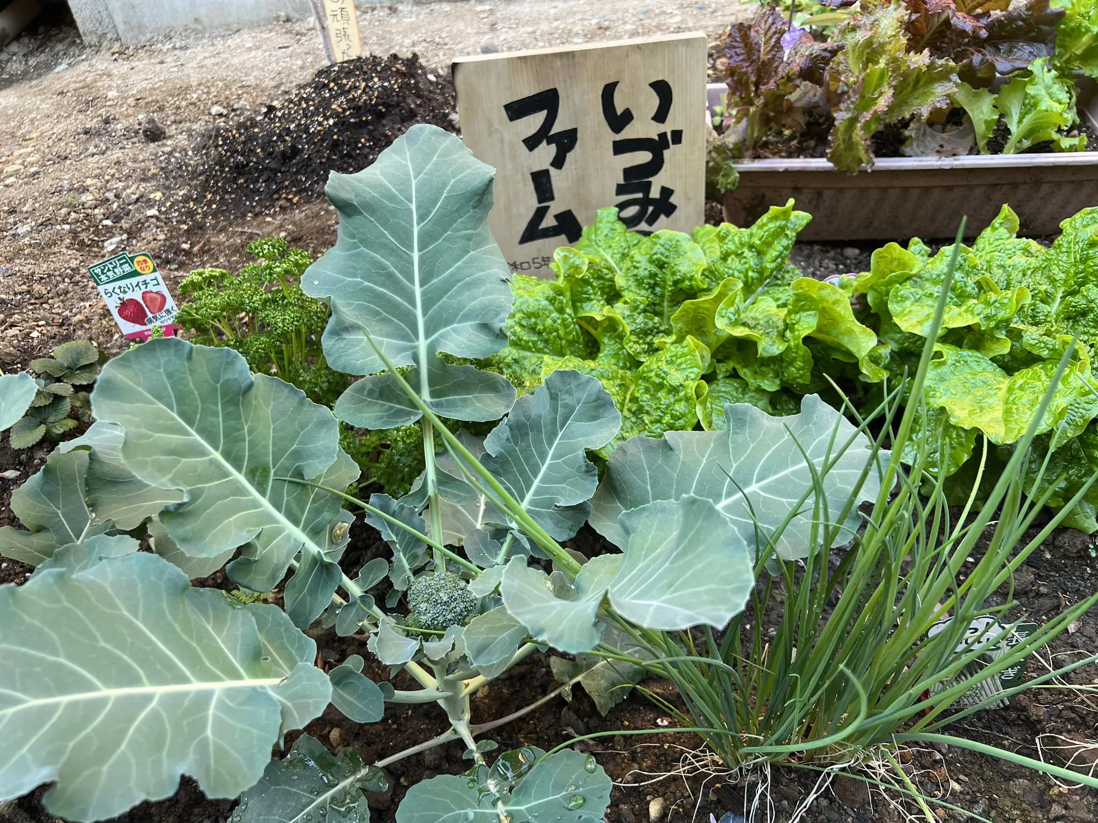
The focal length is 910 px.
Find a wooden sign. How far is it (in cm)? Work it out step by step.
Location: (587, 139)
Endpoints: (480, 158), (704, 114)
Apparent span = √((704 − 480)² + (158 − 114)²) = 228 px
Real span ≈ 22.9 cm
Distance = focal length × real span ÷ apparent span = 910 × 22.9 ÷ 228 = 91.4 cm
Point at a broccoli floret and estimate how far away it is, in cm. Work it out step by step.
Location: (439, 601)
Endpoints: (409, 606), (475, 595)
Apparent span = √((475 − 409)² + (606 − 595)²) = 67 px
Real span ≈ 4.4 cm
Distance = focal length × real span ÷ apparent span = 910 × 4.4 ÷ 67 = 59.8 cm
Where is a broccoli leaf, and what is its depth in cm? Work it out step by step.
Location: (414, 283)
Endpoints: (414, 127), (416, 419)
Apparent span = √((416 − 414)² + (419 − 127)²) = 292 px
Real span ≈ 22.4 cm
Distance = focal length × real span ÷ apparent span = 910 × 22.4 ÷ 292 = 69.8 cm
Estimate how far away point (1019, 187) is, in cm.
110.0
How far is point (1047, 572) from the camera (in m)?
0.793
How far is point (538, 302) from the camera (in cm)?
83.5
